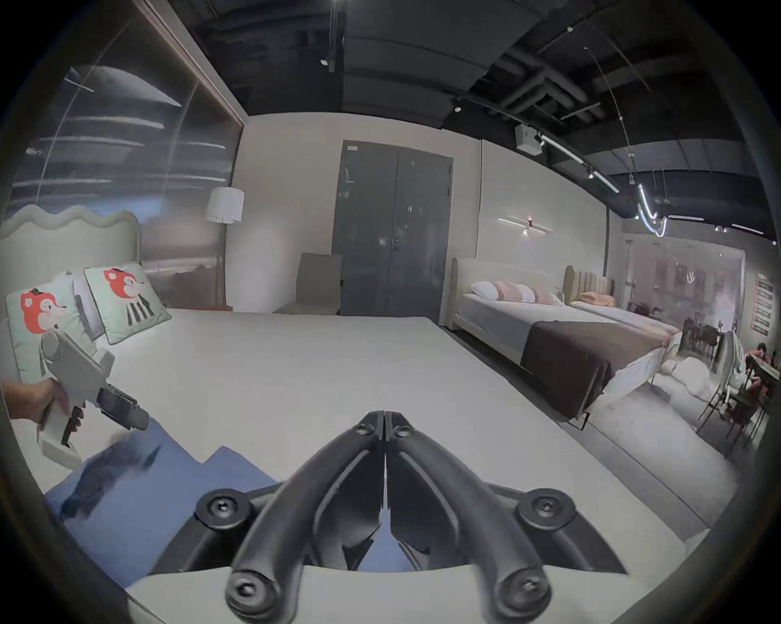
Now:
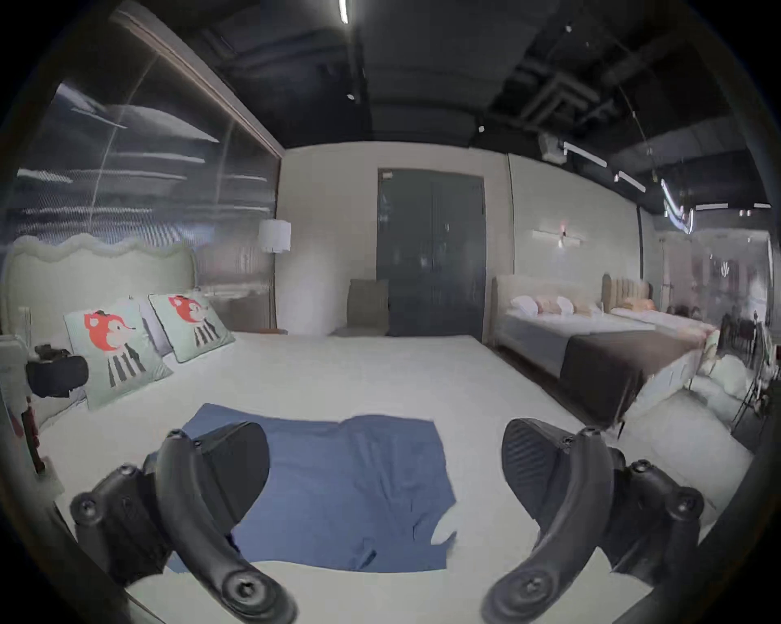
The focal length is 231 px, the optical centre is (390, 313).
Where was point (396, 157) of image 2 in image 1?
[364, 131]
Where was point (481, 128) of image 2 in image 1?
[457, 109]
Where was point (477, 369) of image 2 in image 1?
[433, 354]
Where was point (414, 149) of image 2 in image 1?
[384, 124]
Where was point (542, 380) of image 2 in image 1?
[501, 366]
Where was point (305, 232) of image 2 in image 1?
[261, 204]
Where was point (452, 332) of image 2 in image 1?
[409, 314]
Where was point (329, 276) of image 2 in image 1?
[282, 251]
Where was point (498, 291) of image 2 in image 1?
[458, 274]
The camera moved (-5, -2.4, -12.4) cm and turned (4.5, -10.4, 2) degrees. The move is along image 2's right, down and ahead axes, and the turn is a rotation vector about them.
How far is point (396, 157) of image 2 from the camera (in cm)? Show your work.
Same point in image 1: (364, 131)
Lens distortion: too large to triangulate
Depth ≈ 263.9 cm
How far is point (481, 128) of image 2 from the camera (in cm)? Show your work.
Same point in image 1: (457, 109)
Lens distortion: too large to triangulate
Depth ≈ 186.1 cm
